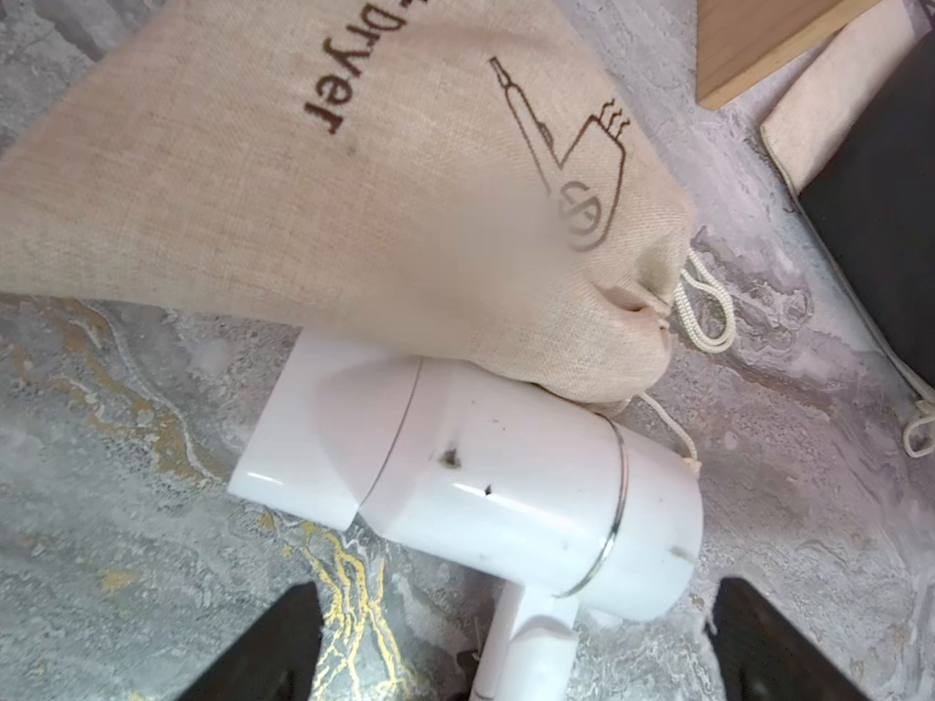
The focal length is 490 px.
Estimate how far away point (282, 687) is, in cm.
8.1
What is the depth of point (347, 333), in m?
0.139
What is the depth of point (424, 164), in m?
0.132
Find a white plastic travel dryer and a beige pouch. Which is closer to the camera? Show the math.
White plastic travel dryer: pixel (484, 472), depth: about 15.0 cm
Beige pouch: pixel (355, 151), depth: about 12.7 cm
Depths: 12.7 < 15.0
Closer: beige pouch
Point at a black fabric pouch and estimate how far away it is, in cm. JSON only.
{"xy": [931, 208], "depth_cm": 34.7}
